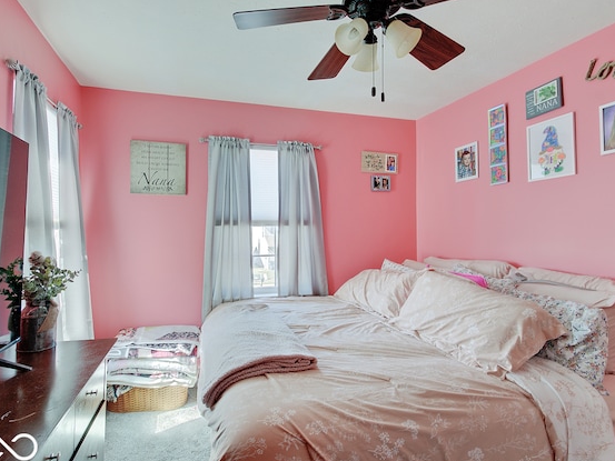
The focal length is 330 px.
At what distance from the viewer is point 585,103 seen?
6.70ft

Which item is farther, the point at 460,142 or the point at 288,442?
the point at 460,142

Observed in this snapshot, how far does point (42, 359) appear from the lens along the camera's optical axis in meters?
1.34

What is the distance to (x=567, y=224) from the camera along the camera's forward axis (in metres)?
2.16

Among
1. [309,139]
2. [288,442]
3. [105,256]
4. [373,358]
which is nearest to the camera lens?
[288,442]

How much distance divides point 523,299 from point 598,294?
0.33 metres

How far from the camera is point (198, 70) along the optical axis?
243 cm

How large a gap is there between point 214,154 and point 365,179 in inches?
60.9

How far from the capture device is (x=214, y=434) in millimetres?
1258

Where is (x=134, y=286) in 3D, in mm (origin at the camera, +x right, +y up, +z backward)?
(-1505, -482, -2810)

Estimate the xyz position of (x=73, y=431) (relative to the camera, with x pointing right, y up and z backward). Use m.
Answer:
(-0.78, -0.67, -1.08)

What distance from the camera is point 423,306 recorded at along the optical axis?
2101 mm

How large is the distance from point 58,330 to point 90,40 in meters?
1.85

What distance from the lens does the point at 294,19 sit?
52.9 inches

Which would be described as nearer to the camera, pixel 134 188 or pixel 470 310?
pixel 470 310

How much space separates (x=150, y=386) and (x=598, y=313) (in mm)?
2690

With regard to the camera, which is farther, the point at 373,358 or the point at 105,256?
the point at 105,256

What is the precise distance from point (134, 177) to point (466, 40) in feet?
8.88

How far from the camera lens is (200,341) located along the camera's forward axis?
8.17 ft

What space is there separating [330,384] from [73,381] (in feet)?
3.19

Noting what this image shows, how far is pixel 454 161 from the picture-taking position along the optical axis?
3.10m

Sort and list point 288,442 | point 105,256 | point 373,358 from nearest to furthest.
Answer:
point 288,442, point 373,358, point 105,256

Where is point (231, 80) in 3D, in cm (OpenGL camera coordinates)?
(-60, 120, -259)
